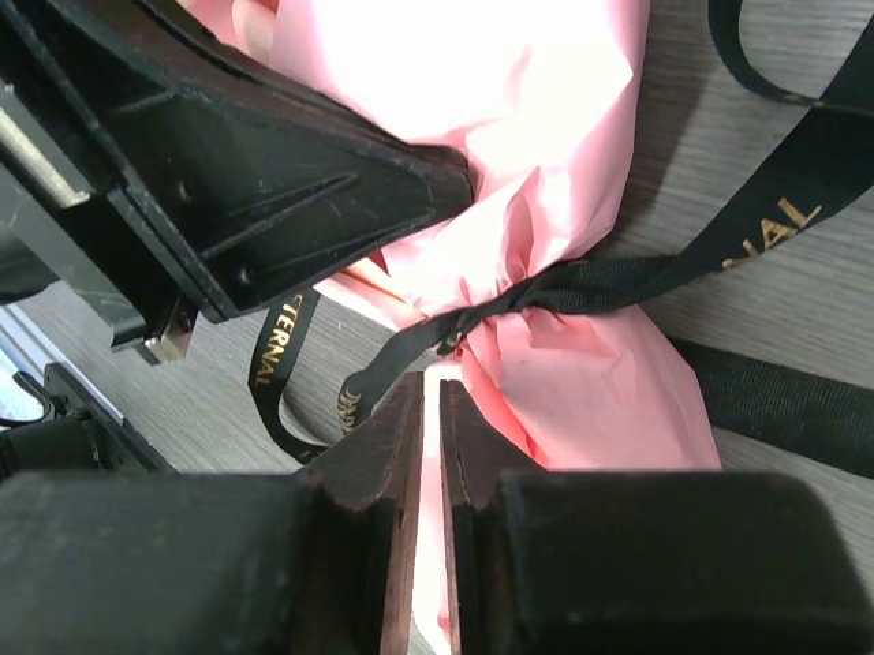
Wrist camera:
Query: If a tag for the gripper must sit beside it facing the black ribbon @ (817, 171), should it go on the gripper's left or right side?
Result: Right
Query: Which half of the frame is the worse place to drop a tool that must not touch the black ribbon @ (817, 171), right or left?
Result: Right
